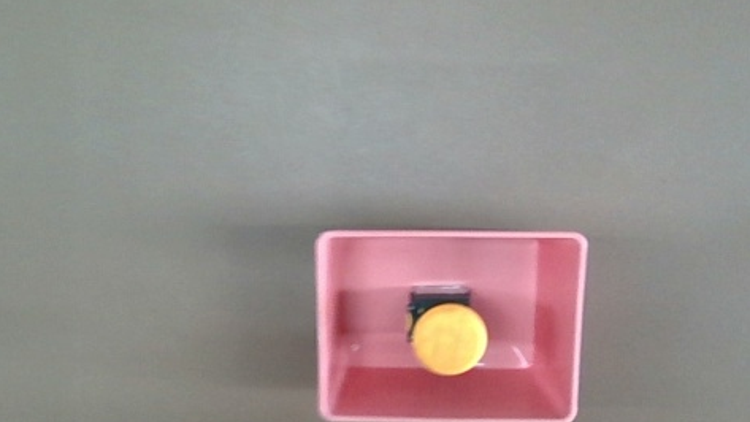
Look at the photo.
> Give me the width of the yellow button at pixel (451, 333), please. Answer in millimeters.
39mm
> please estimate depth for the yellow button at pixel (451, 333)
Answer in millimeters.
323mm
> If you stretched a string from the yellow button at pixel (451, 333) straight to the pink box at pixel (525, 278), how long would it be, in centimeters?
9.9cm
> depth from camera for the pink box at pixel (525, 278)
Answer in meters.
0.397m
